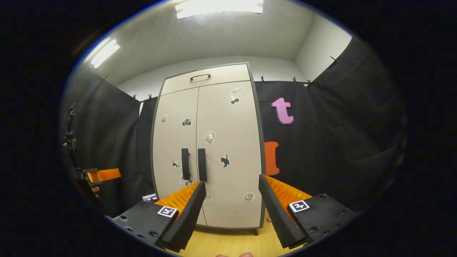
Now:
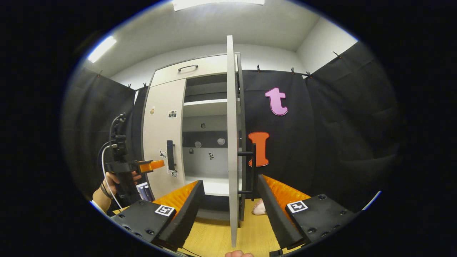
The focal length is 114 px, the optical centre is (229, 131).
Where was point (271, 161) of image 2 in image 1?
[282, 169]
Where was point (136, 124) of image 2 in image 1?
[141, 134]
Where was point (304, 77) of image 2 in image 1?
[305, 85]
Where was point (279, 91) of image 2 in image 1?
[284, 101]
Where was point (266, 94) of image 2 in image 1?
[272, 104]
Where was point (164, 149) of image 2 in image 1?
[177, 158]
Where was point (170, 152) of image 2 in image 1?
[185, 161]
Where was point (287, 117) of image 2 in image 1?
[294, 126]
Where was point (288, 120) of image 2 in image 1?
[295, 128]
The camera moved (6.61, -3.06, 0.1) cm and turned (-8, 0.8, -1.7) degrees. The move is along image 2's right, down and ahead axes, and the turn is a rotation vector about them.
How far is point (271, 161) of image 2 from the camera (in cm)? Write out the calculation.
In image 1: (282, 169)
Lens distortion: too large to triangulate
Depth ≈ 85.2 cm
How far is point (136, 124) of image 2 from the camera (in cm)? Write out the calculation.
In image 1: (141, 134)
Lens distortion: too large to triangulate
Depth ≈ 98.3 cm
